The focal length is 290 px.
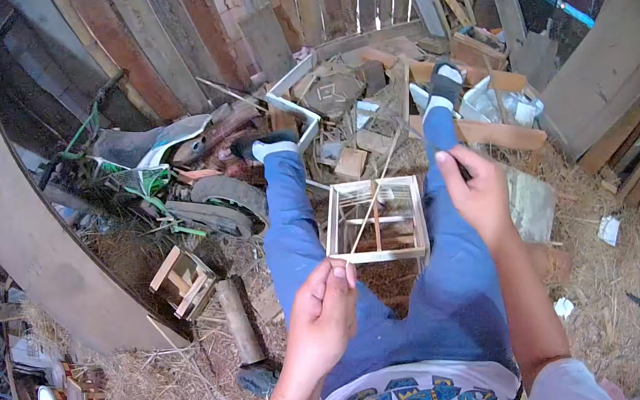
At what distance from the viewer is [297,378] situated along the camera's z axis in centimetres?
24.5

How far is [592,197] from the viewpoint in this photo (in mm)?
789

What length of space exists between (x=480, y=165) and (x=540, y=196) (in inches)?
23.25

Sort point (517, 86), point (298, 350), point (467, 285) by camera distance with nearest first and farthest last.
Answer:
point (298, 350), point (467, 285), point (517, 86)

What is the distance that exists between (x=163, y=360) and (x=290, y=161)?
0.933 m

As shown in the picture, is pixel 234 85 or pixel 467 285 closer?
pixel 467 285

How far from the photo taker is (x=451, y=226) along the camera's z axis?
0.547m

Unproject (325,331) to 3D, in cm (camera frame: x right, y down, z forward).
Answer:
(0.3, 12.5, 25.2)

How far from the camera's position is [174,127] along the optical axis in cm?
67.2

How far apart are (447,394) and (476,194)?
0.825 feet

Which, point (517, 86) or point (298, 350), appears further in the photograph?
point (517, 86)

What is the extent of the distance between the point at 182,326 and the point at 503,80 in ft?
5.857

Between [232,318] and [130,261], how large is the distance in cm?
52.7

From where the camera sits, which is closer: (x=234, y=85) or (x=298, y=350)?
(x=298, y=350)

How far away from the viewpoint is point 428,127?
0.903m

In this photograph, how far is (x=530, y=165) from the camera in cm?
92.7

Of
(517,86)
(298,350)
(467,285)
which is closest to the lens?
(298,350)

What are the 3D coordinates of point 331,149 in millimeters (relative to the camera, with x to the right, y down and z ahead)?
(43, -204, 1143)

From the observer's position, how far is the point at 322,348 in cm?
24.8

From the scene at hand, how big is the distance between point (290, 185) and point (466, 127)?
2.278ft

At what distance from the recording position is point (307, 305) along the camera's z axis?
265 millimetres

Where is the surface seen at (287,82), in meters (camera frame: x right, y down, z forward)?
(-0.153, -0.524, 1.190)

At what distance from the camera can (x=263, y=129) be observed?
1228 mm
